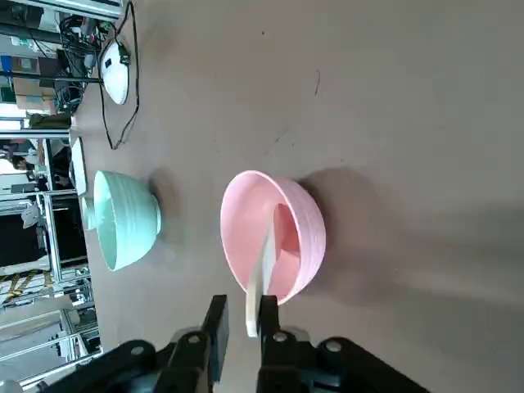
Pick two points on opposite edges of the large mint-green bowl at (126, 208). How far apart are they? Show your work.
Actual span ~ 16.5 cm
Opposite edges: (122, 174), (134, 261)
Span in pixels = sqrt((134 - 122)**2 + (261 - 174)**2) = 88 px
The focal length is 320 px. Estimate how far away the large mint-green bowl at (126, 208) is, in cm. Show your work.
Depth = focal length * actual span / span in pixels = 320 * 16.5 / 88 = 60.0 cm
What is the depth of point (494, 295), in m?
0.187
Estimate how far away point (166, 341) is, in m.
0.713
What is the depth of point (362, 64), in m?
0.240
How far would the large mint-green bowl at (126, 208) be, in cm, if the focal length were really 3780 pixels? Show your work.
Depth = focal length * actual span / span in pixels = 3780 * 16.5 / 88 = 708.8 cm
